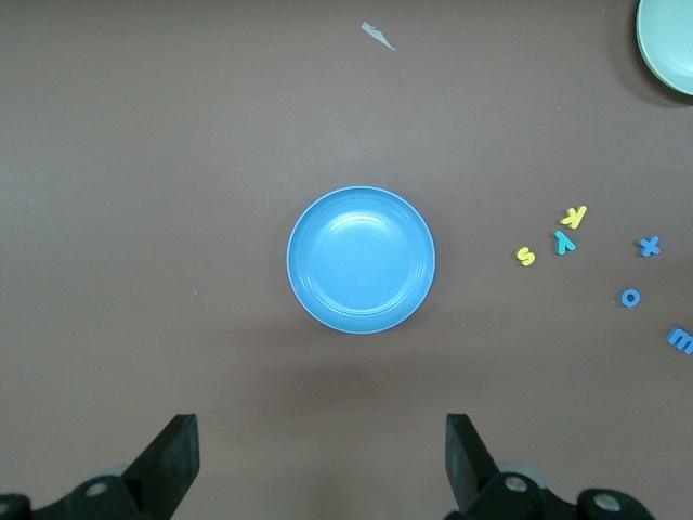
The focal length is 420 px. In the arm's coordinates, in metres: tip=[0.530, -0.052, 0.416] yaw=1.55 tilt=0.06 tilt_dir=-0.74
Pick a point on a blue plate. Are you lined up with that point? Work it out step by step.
Blue plate: at (360, 251)
Where the gripper would land: (354, 270)
Gap right in the picture ≈ 0.008 m
Gap up in the picture ≈ 0.026 m
Picture right, in the arm's axes = (cos(yaw), sin(yaw)) = (cos(1.55), sin(1.55)) = (0.021, 1.000)
Picture up, in the arm's axes = (-sin(yaw), cos(yaw)) = (-1.000, 0.021)
Move = gap right * picture right + gap up * picture up = 0.008 * (0.021, 1.000) + 0.026 * (-1.000, 0.021) = (-0.026, 0.009) m
New position = tip + move = (0.530, -0.052) + (-0.026, 0.009) = (0.504, -0.043) m
Length of the move = sqrt((-0.026)^2 + 0.009^2) = 0.028 m
Lined up (within 0.02 m)? 0.028 >= 0.02, so no
